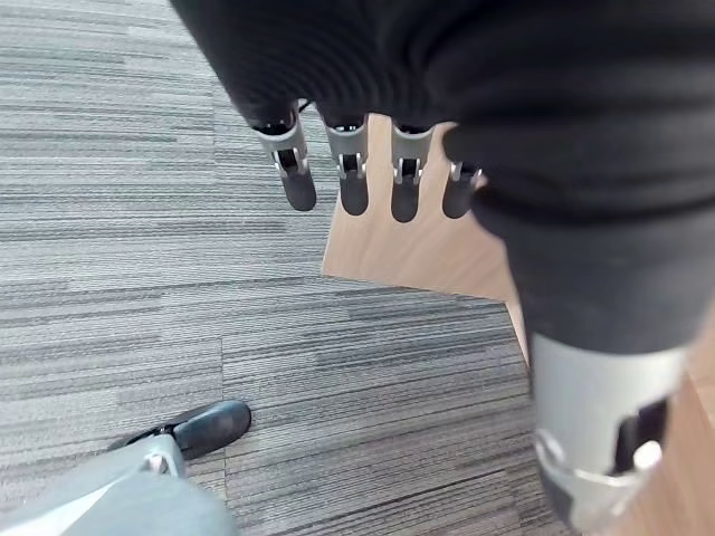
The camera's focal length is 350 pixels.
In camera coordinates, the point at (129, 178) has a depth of 63.9cm.
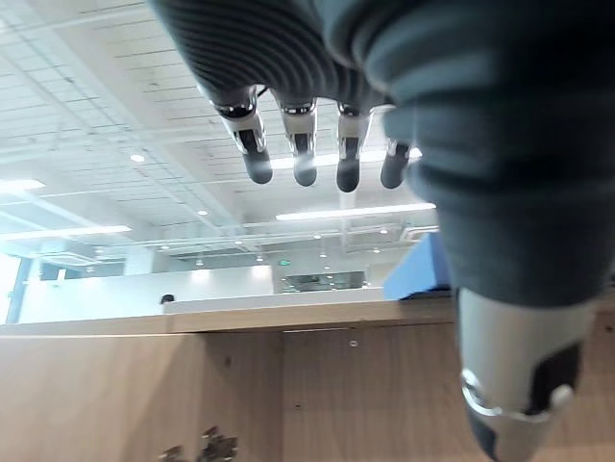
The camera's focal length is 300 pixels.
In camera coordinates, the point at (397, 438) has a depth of 46.1cm.
